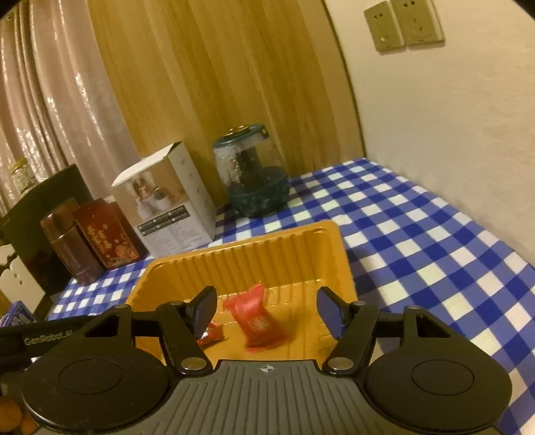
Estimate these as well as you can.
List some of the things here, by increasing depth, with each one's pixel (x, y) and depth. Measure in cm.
- red snack packet: [213, 334], 26.6 cm
- yellow plastic bin: [292, 264], 30.1 cm
- white product box: [163, 196], 40.5 cm
- glass jar: [248, 162], 42.0 cm
- brown thermos bottle: [60, 227], 42.2 cm

